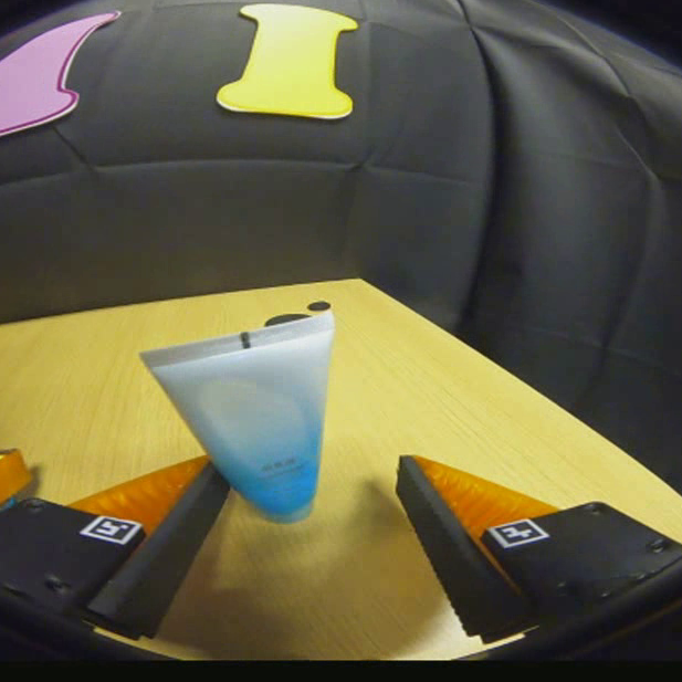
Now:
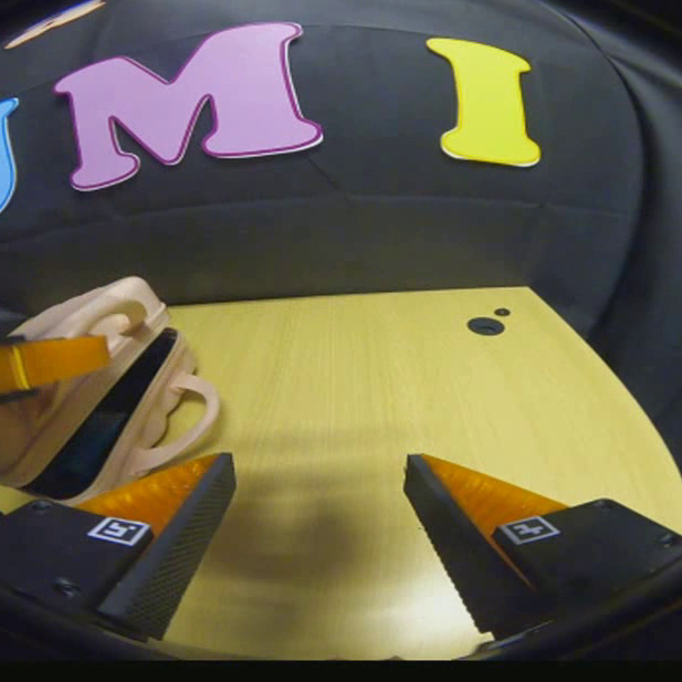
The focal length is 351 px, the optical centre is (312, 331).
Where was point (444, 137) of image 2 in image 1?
[224, 90]
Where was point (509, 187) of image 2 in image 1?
[311, 146]
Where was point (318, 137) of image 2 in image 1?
[71, 105]
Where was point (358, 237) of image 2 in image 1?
[113, 224]
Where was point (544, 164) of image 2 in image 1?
[357, 117]
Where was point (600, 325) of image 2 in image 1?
[466, 319]
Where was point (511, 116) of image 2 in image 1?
[316, 68]
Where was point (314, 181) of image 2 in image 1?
[61, 157]
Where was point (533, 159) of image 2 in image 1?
[342, 111]
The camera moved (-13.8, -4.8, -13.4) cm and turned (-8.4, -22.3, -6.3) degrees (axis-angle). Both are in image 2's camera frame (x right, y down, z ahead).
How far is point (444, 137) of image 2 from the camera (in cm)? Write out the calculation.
Match in image 1: (224, 90)
Lens distortion: too large to triangulate
Depth ~ 39.5 cm
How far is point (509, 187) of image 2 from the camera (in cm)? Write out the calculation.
Match in image 1: (311, 146)
Lens distortion: too large to triangulate
Depth ~ 44.2 cm
